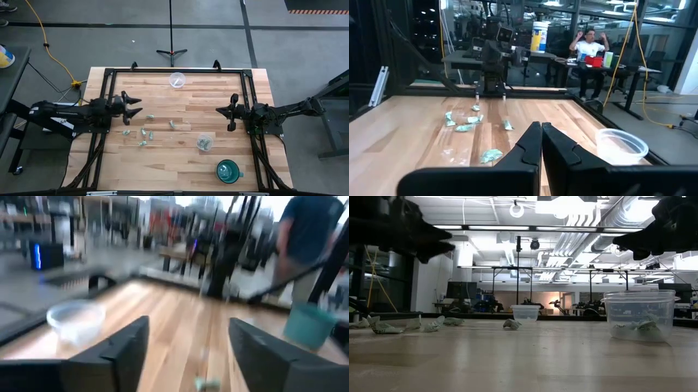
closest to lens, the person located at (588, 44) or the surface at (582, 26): person located at (588, 44)
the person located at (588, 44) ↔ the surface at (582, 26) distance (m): 1.08
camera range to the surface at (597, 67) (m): 2.41
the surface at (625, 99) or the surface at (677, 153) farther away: surface at (625, 99)
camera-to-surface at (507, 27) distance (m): 0.53
